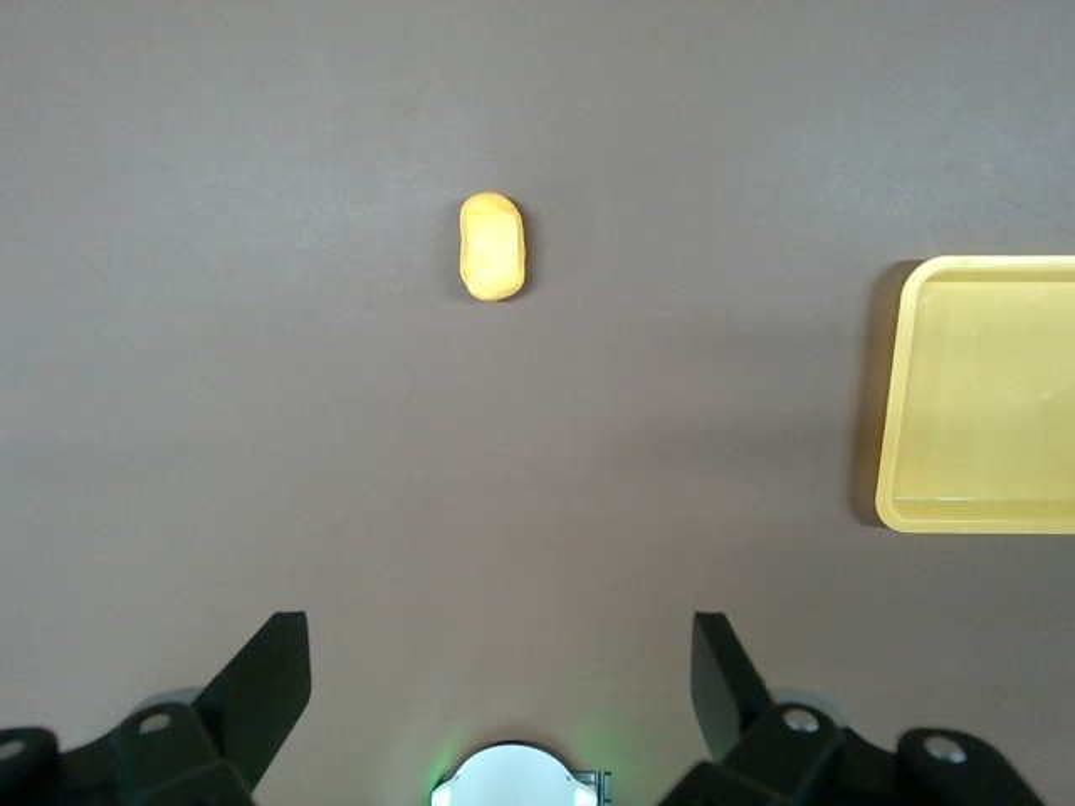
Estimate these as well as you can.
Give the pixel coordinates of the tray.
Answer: (896, 407)
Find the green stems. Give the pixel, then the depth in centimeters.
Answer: not in this picture
